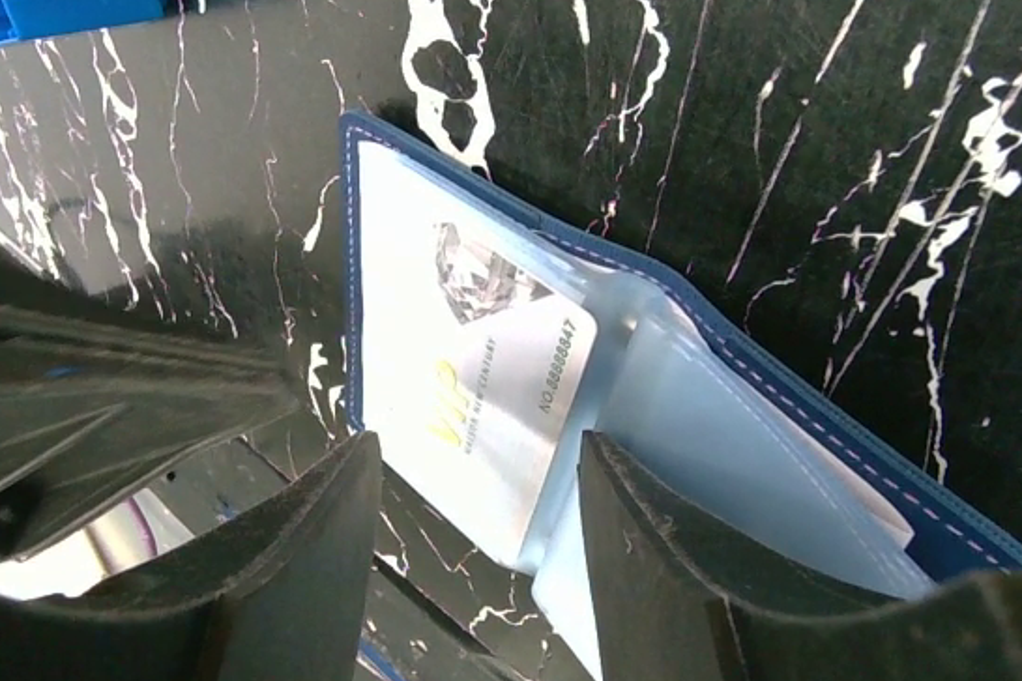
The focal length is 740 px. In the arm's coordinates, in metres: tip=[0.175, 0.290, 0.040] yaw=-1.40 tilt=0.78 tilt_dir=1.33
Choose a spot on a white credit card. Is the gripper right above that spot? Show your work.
White credit card: at (474, 350)
Where the gripper would land: (520, 421)
Offset right in the image ≈ -0.013 m
Offset up in the image ≈ 0.012 m
Image right, in the arm's axes = (cos(yaw), sin(yaw)) = (cos(-1.40), sin(-1.40)) = (0.170, -0.985)
Image up, in the arm's axes = (-sin(yaw), cos(yaw)) = (0.985, 0.170)
Move = offset right × image right + offset up × image up = -0.013 × (0.170, -0.985) + 0.012 × (0.985, 0.170) = (0.010, 0.015) m
Goal = tip + move = (0.175, 0.290) + (0.010, 0.015) = (0.185, 0.305) m
Length of the move = √(0.010² + 0.015²) = 0.018 m
Lined up (within 0.02 m)? 0.018 < 0.02, so yes
